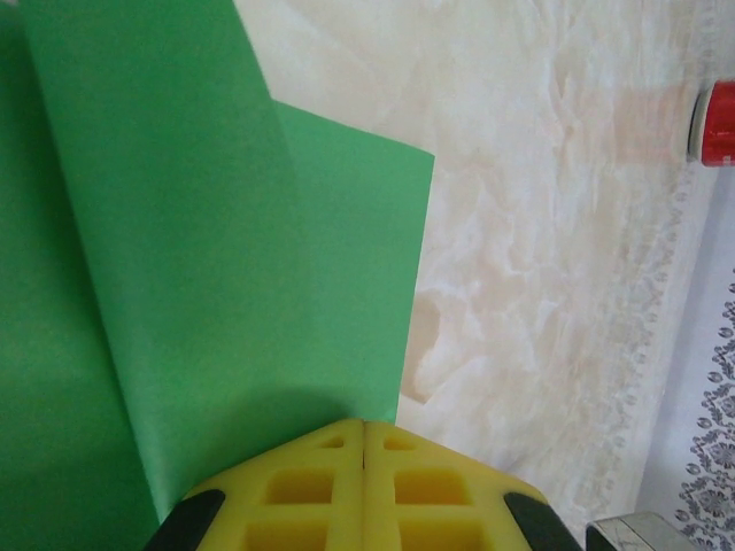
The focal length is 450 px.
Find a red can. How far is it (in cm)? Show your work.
Position in the image: (713, 121)
Opposite edges: (712, 86), (712, 165)
Apparent span = 165 − 86 = 79 px
Actual span ≈ 6.0 cm
Distance = focal length × actual span / apparent span = 450 × 6.0 / 79 = 34.2 cm
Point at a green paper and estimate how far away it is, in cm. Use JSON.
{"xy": [72, 482], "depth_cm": 5.7}
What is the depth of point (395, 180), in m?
0.091
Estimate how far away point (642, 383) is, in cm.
40.1
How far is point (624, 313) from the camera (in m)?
0.286
